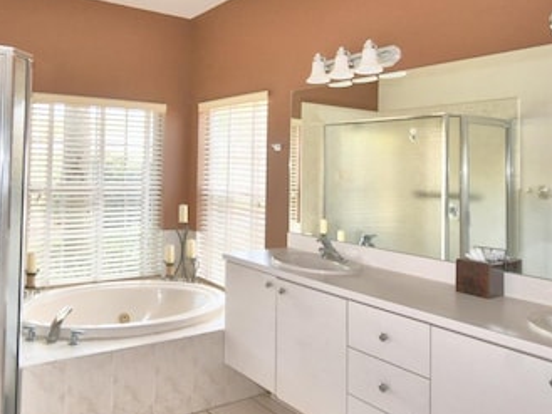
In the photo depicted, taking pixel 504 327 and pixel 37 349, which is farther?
pixel 37 349

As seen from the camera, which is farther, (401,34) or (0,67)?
(401,34)

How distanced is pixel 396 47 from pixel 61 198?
8.25ft

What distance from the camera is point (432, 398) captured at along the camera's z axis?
74.6 inches

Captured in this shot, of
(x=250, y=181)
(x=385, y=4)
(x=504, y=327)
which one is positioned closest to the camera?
(x=504, y=327)

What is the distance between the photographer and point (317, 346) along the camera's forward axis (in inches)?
90.3

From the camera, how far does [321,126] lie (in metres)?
2.98

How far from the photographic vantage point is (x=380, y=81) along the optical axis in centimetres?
262

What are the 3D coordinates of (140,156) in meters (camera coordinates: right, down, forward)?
(-1.13, -0.42, 3.79)

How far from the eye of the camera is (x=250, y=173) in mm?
3559

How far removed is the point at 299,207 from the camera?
10.2 feet

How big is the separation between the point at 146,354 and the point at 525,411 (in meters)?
1.72

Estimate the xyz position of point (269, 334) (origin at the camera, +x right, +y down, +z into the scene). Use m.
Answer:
(-0.06, 0.64, 2.56)

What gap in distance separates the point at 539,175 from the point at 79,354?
222cm

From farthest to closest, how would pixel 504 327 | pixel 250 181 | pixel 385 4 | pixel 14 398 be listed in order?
pixel 250 181
pixel 385 4
pixel 14 398
pixel 504 327

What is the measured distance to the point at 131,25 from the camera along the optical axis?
360 cm

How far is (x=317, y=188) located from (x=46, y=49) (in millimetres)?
2187

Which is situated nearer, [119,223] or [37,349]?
[37,349]

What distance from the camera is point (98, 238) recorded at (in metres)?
3.62

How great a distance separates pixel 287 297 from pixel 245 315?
1.28ft

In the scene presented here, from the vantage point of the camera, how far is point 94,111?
3488 millimetres

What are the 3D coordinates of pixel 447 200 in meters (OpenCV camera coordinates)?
(0.76, -0.05, 2.42)

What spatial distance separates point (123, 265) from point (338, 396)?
216cm
